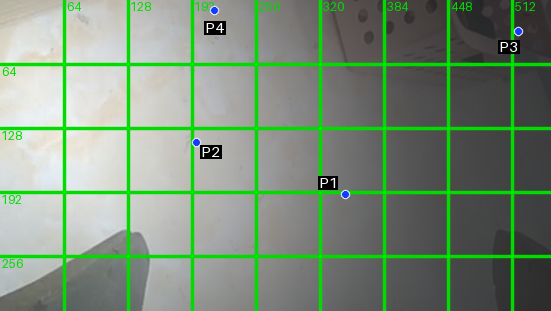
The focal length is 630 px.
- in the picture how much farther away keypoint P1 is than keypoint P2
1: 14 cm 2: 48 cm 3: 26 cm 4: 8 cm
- 4: 8 cm
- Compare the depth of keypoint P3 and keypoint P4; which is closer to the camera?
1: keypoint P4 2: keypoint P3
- 1: keypoint P4
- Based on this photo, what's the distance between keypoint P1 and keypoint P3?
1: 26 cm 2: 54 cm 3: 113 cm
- 1: 26 cm
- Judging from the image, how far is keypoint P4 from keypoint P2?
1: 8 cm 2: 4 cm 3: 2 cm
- 1: 8 cm
